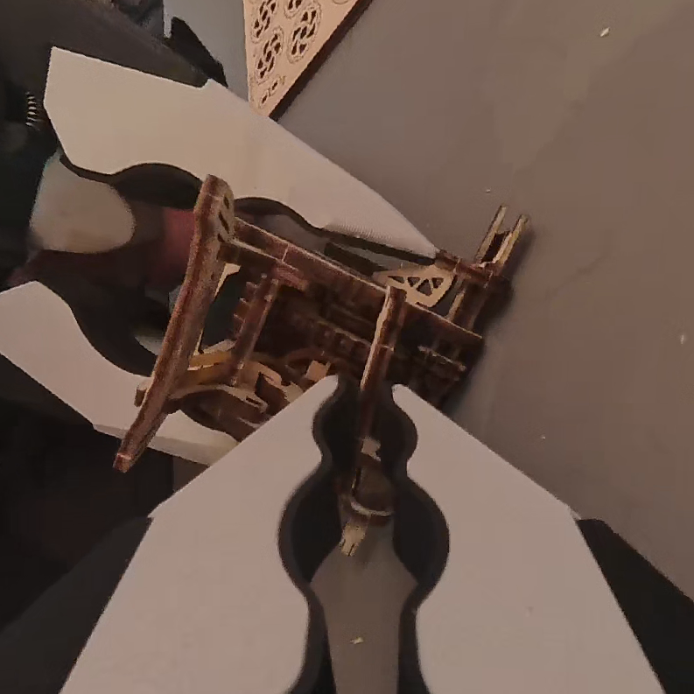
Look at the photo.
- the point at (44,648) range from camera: 0.072 metres.
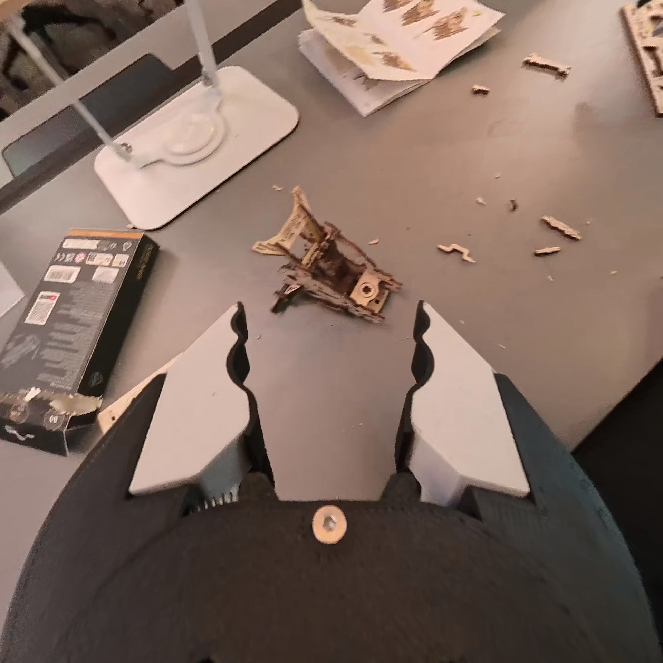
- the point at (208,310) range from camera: 0.260 metres.
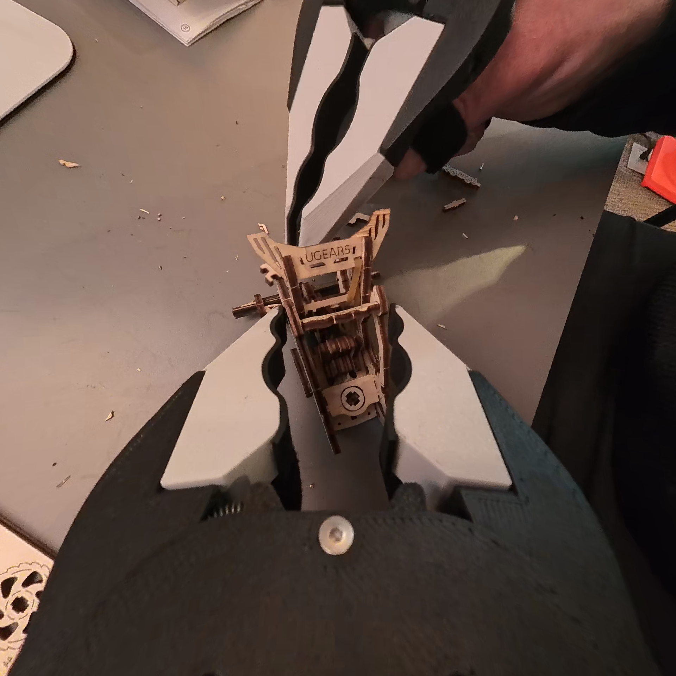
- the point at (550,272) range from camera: 0.203 metres.
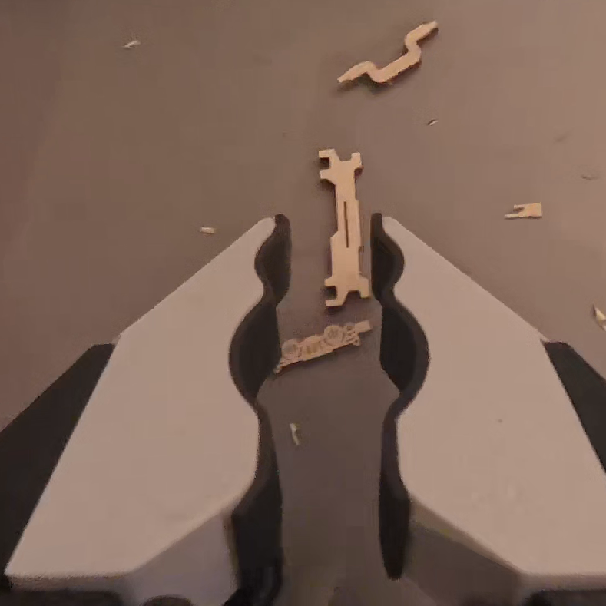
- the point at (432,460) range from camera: 0.076 metres.
